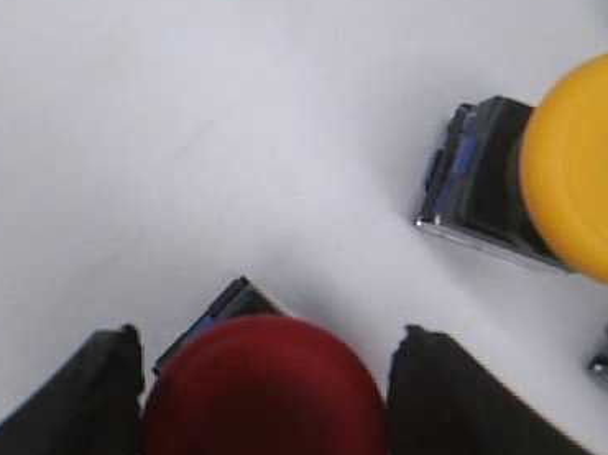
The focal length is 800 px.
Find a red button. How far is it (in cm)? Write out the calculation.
Pixel: (263, 422)
Endpoints: (143, 444), (386, 444)
Span in the image = 386 - 143 = 243 px
Actual span ≈ 3.5 cm
Depth = focal length · actual span / span in the image = 800 · 3.5 / 243 = 11.5 cm
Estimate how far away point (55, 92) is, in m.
0.197
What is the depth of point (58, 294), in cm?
19.4
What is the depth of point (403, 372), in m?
0.121
